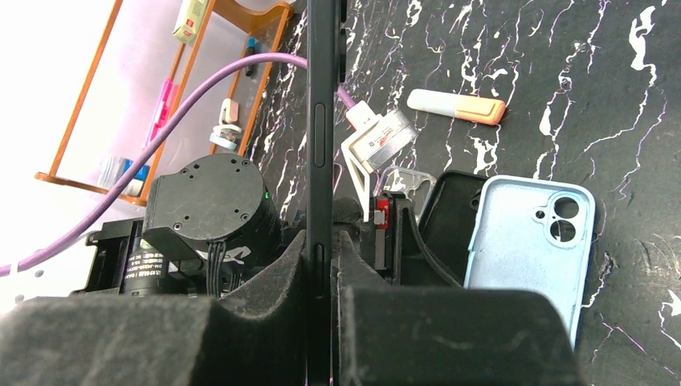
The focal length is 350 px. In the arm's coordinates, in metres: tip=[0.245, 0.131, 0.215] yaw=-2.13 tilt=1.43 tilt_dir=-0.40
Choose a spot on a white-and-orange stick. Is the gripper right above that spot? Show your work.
White-and-orange stick: pixel (456, 107)
Spot straight below the gripper: (516, 298)
Gap right in the picture ≈ -0.007 m
Gap up in the picture ≈ 0.186 m
Picture right, in the arm's axes = (cos(yaw), sin(yaw)) = (cos(-2.13), sin(-2.13)) = (-0.531, -0.848)
Picture up, in the arm's axes = (-sin(yaw), cos(yaw)) = (0.848, -0.531)
Move = gap right * picture right + gap up * picture up = -0.007 * (-0.531, -0.848) + 0.186 * (0.848, -0.531) = (0.161, -0.093) m
Target = tip + move = (0.245, 0.131) + (0.161, -0.093) = (0.406, 0.038) m
Length of the move = sqrt(0.161^2 + (-0.093)^2) = 0.186 m
Lined up (within 0.02 m)? 0.186 >= 0.02, so no
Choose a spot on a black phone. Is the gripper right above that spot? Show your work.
Black phone: pixel (322, 96)
Spot straight below the gripper: (516, 298)
Gap right in the picture ≈ 0.050 m, ignoring height (the point only appears left of the landing spot because of the viewpoint)
Gap up in the picture ≈ 0.016 m
Picture right, in the arm's axes = (cos(yaw), sin(yaw)) = (cos(-2.13), sin(-2.13)) = (-0.531, -0.848)
Picture up, in the arm's axes = (-sin(yaw), cos(yaw)) = (0.848, -0.531)
Move = gap right * picture right + gap up * picture up = 0.050 * (-0.531, -0.848) + 0.016 * (0.848, -0.531) = (-0.013, -0.051) m
Target = tip + move = (0.245, 0.131) + (-0.013, -0.051) = (0.232, 0.080) m
Length of the move = sqrt((-0.013)^2 + (-0.051)^2) = 0.053 m
Lined up (within 0.02 m)? 0.053 >= 0.02, so no
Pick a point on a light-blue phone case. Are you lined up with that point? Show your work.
Light-blue phone case: pixel (526, 241)
Spot straight below the gripper: (516, 298)
Gap right in the picture ≈ 0.021 m
Gap up in the picture ≈ 0.038 m
Picture right, in the arm's axes = (cos(yaw), sin(yaw)) = (cos(-2.13), sin(-2.13)) = (-0.531, -0.848)
Picture up, in the arm's axes = (-sin(yaw), cos(yaw)) = (0.848, -0.531)
Move = gap right * picture right + gap up * picture up = 0.021 * (-0.531, -0.848) + 0.038 * (0.848, -0.531) = (0.021, -0.038) m
Target = tip + move = (0.245, 0.131) + (0.021, -0.038) = (0.266, 0.093) m
Length of the move = sqrt(0.021^2 + (-0.038)^2) = 0.043 m
Lined up (within 0.02 m)? 0.043 >= 0.02, so no
